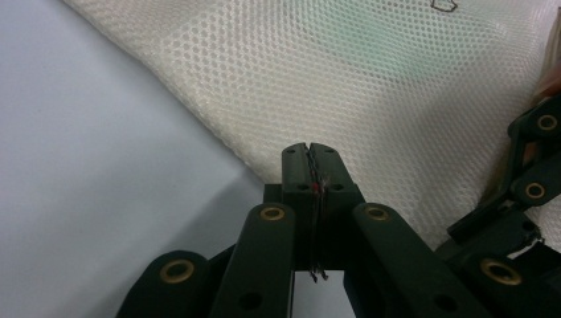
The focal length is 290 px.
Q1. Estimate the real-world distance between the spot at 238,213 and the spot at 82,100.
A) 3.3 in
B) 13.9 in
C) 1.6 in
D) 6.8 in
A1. A

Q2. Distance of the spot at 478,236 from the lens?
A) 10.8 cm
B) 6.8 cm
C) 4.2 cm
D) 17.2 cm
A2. A

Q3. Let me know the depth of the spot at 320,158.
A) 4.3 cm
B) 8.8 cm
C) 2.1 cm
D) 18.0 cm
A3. B

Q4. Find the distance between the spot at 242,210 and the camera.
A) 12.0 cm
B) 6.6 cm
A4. A

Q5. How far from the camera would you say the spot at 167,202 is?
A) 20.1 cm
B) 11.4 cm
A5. B

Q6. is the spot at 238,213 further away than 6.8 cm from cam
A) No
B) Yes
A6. B

